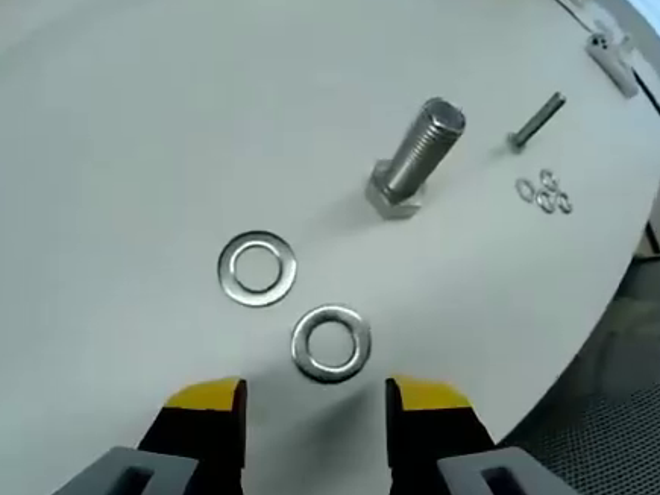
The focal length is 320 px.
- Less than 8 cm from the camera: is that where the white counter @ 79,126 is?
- nope
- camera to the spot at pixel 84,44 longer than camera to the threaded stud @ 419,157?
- yep
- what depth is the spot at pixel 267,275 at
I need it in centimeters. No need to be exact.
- About 15 cm from the camera.
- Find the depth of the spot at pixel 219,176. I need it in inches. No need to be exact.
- About 6 in.
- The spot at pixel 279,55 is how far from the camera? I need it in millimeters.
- Around 197 mm.
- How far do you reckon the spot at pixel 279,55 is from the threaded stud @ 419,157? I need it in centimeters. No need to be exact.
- That's roughly 14 cm.
